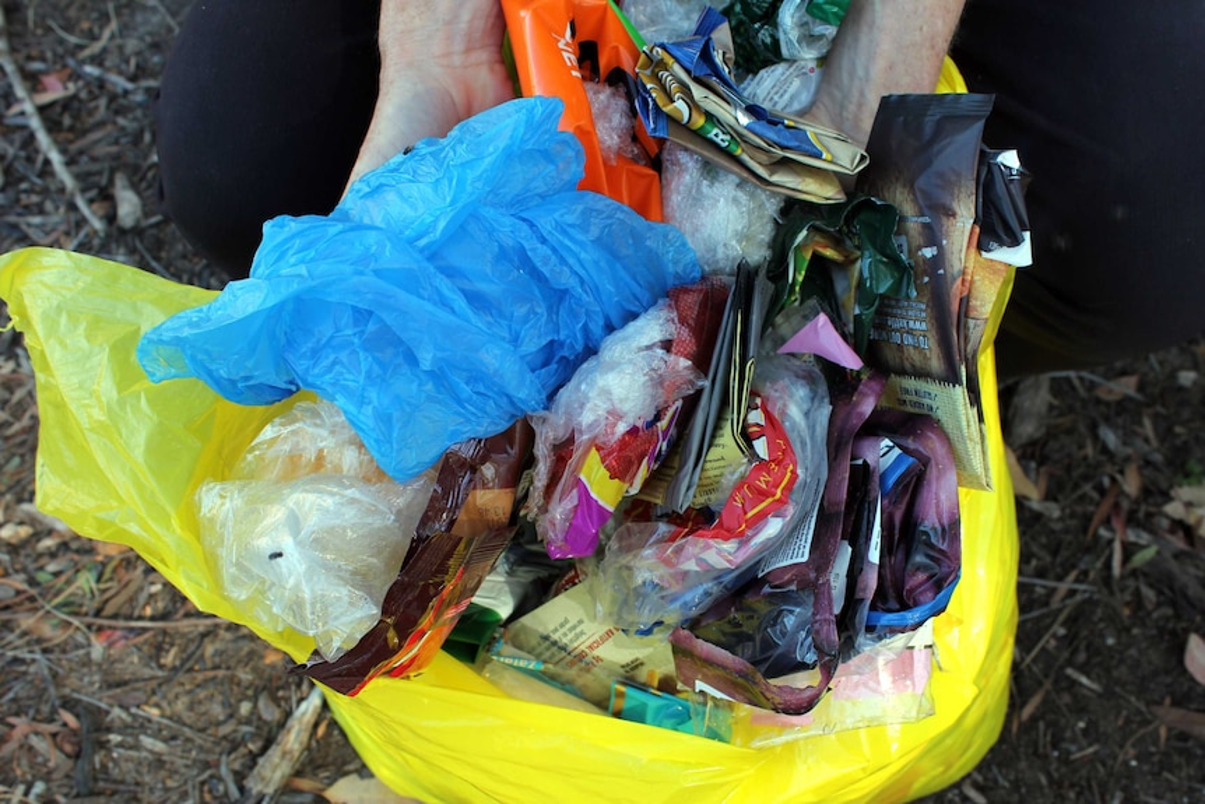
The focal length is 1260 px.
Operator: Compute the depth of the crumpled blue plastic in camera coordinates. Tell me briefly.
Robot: From the viewpoint of this photo, the crumpled blue plastic is 0.550 meters away.
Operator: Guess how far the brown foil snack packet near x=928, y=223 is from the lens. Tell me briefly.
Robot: From the lens, the brown foil snack packet near x=928, y=223 is about 0.592 meters away.
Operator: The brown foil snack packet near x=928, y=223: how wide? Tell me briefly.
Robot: In reality, the brown foil snack packet near x=928, y=223 is 0.056 meters wide.
